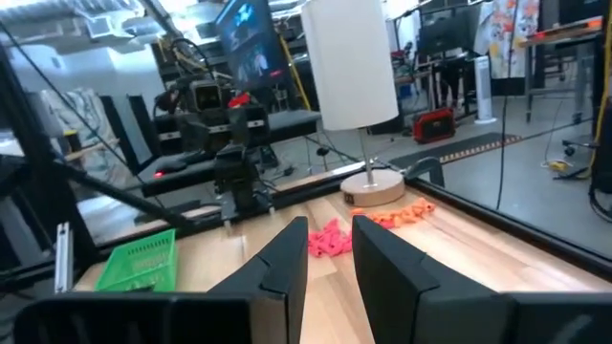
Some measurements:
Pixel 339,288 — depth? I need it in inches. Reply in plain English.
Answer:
Pixel 339,288 is at a depth of 16.6 in.
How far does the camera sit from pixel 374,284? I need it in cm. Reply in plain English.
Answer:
The estimated depth of pixel 374,284 from the camera is 8.3 cm.
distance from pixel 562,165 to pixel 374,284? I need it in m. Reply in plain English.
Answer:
A string stretched from pixel 562,165 to pixel 374,284 would measure 3.109 m.
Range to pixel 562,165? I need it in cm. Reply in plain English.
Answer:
The depth of pixel 562,165 is 243.7 cm.
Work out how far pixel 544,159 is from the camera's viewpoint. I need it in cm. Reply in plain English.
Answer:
Measured from the camera, pixel 544,159 is 268.9 cm away.
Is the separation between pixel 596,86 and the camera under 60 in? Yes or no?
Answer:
No
